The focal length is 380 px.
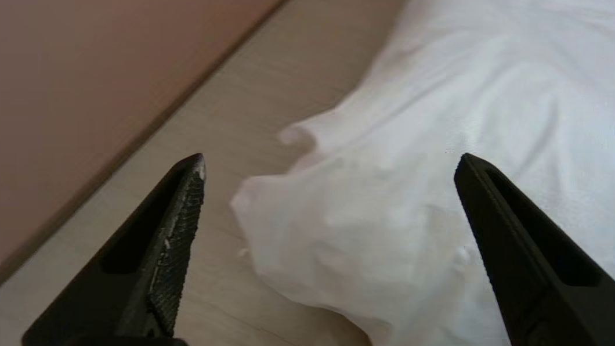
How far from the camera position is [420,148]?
50.1cm

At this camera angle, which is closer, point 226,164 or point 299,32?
point 226,164

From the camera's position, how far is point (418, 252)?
0.524 meters

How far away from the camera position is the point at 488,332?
1.737ft

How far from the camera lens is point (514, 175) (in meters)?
0.475

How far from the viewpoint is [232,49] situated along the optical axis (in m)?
1.531

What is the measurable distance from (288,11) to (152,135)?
1026 millimetres

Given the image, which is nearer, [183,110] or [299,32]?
[183,110]

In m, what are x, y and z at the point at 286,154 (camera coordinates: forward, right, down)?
(1.214, -0.068, -0.060)

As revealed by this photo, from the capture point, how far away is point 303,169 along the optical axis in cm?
54.7

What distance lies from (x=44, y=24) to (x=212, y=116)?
1.984ft

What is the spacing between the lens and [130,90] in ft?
3.406

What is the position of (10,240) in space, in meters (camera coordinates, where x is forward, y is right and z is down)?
(0.817, -0.663, 0.150)

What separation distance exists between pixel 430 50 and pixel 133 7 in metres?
0.756

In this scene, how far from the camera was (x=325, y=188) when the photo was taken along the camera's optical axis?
54.2 cm

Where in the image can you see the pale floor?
(252,72)

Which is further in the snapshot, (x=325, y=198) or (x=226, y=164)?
(x=226, y=164)

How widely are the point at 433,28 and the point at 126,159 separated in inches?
35.92
